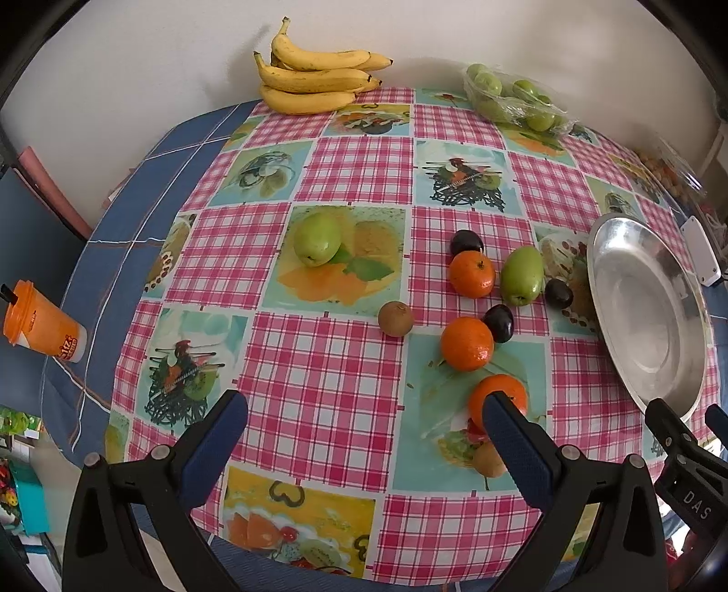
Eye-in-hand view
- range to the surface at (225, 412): 8.7 cm
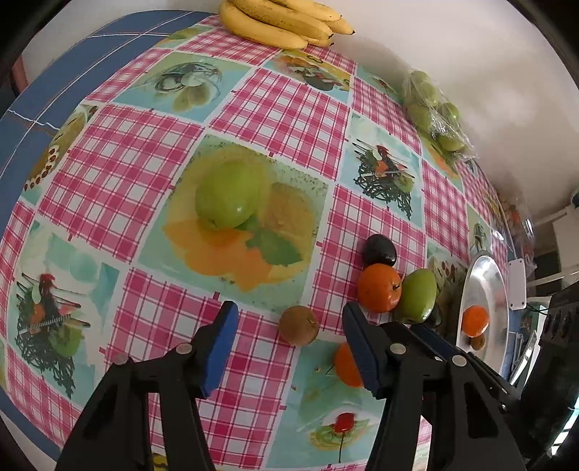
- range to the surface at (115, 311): 10.5 cm
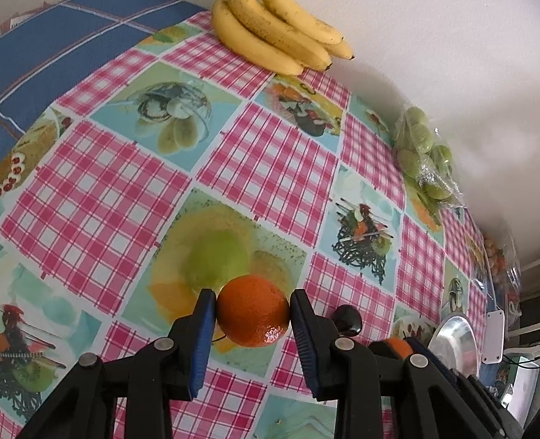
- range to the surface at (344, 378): 6.6 cm
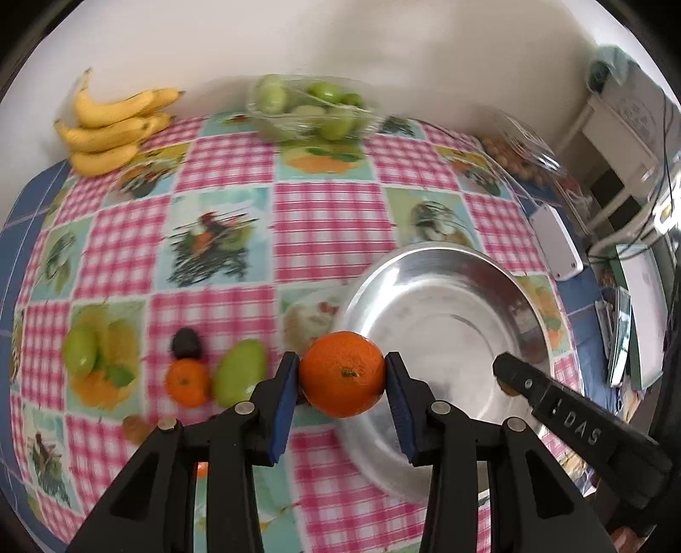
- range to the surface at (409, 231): 26.8 cm
